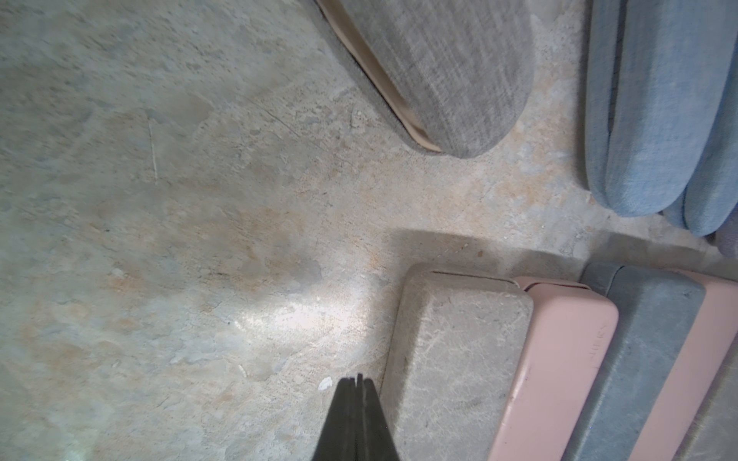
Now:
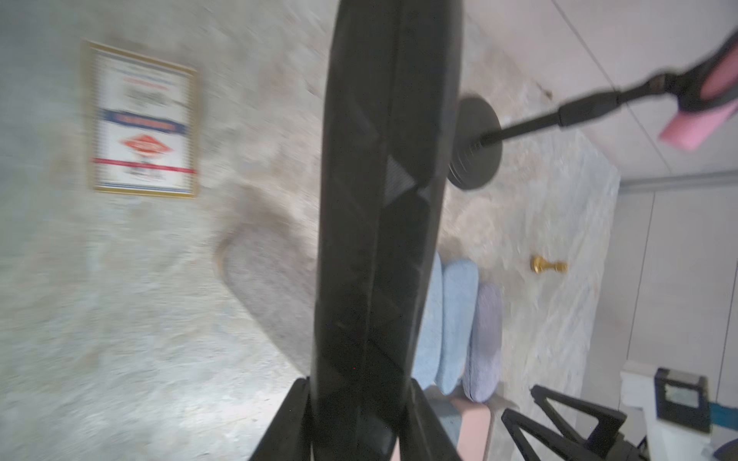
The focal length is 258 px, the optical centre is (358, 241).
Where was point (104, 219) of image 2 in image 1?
out of view
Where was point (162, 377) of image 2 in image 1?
[104, 94]
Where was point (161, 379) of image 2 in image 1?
[103, 98]
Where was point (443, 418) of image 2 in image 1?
[676, 285]
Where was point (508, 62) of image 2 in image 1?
out of view
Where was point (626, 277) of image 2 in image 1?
out of view
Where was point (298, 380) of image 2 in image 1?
moved
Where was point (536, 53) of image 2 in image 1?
out of view
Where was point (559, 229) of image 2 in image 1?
out of view
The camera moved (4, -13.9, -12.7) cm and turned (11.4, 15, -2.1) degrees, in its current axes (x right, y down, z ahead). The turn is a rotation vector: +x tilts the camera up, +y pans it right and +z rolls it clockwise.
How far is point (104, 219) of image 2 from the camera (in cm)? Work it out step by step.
In image 1: out of view, so can't triangulate
Depth by eye ≈ 18.1 cm
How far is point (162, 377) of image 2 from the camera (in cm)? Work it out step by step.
In image 1: (104, 94)
Lens distortion: small, but non-square pixels can throw off triangulation
Depth by eye ≈ 20.4 cm
